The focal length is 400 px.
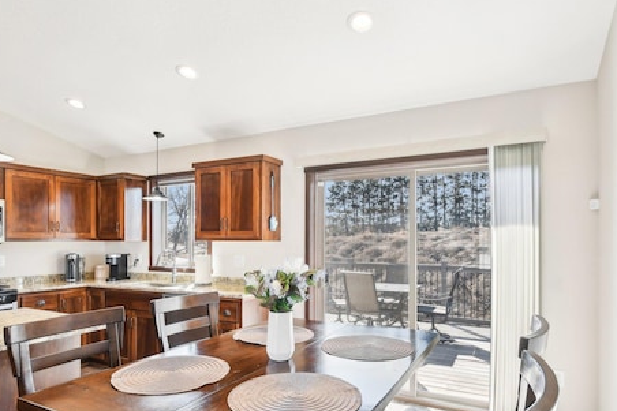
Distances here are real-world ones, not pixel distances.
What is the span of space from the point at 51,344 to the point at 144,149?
10.6 ft

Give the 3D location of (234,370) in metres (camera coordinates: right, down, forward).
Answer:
(-0.29, 0.65, 1.53)

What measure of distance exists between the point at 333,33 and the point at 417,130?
3.63ft

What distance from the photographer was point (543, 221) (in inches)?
110

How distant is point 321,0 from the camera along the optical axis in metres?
2.43

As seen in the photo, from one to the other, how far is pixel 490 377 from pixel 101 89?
4.05 meters

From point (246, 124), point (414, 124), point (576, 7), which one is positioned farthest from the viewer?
point (246, 124)

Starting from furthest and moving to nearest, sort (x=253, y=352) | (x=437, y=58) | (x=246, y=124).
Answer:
(x=246, y=124), (x=437, y=58), (x=253, y=352)

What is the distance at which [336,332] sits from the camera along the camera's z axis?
219cm

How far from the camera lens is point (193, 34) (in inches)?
113

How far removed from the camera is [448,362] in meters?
3.32

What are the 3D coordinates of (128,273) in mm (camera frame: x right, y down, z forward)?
(-2231, 859, 4930)

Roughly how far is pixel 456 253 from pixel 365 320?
100 centimetres

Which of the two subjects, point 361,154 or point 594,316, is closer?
point 594,316

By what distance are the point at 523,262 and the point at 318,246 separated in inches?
67.5

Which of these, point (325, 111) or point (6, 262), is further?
point (6, 262)

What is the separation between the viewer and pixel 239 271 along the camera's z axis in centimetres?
419

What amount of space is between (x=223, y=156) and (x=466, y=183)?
2.47 meters

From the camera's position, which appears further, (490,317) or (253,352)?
(490,317)

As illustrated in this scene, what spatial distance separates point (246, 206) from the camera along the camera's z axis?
3.76 meters

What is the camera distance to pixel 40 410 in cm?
120

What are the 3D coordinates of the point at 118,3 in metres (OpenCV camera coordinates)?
(-1.22, -1.28, 2.69)

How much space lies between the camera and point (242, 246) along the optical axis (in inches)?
164
